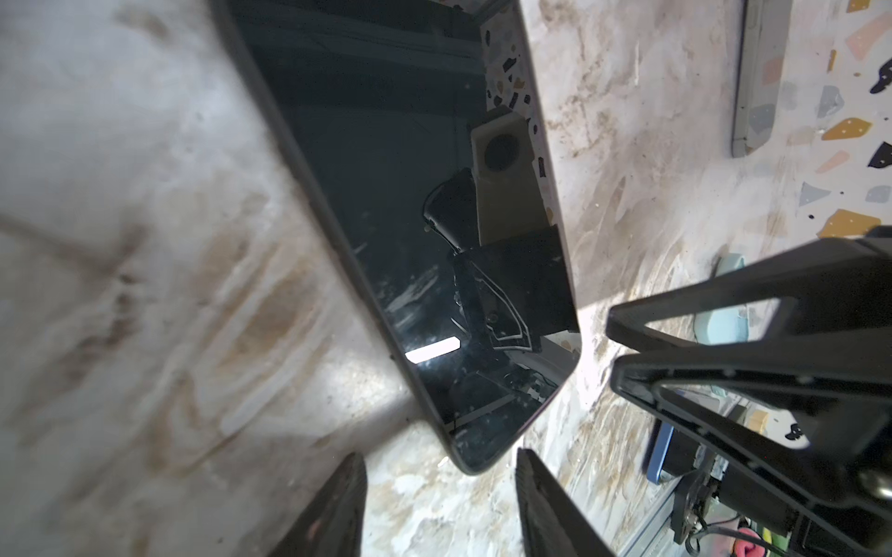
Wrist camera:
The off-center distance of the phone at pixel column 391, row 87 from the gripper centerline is 0.012 meters left.
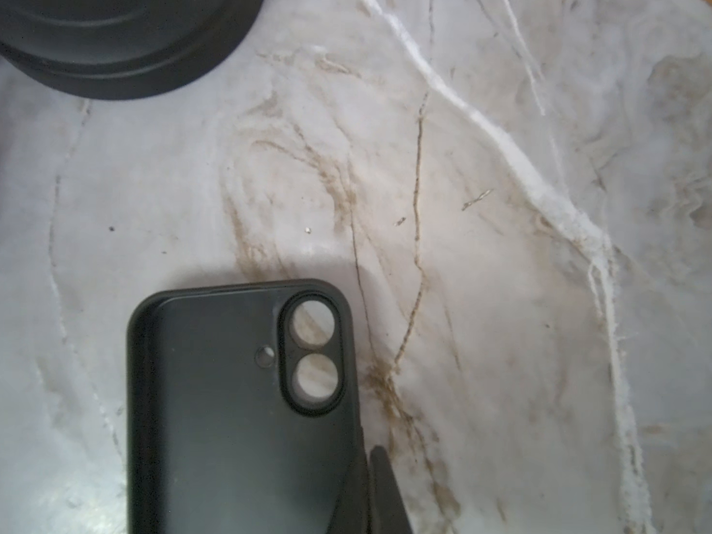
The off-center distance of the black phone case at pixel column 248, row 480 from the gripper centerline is 0.040 meters left.
